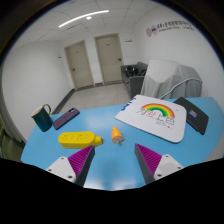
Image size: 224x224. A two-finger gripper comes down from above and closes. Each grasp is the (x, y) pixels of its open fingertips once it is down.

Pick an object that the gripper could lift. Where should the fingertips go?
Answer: [[109, 136], [124, 134]]

